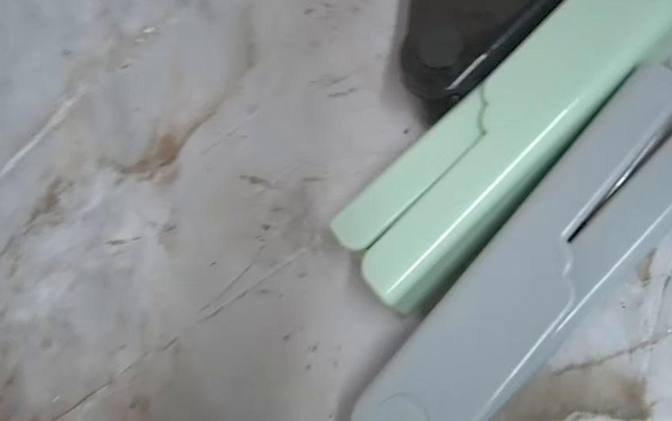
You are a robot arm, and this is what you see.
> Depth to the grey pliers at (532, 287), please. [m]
0.149m
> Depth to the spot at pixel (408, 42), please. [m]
0.188m
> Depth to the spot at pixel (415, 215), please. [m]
0.166m
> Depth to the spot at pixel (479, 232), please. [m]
0.165m
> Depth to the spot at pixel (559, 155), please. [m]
0.162m
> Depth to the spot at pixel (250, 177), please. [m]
0.224m
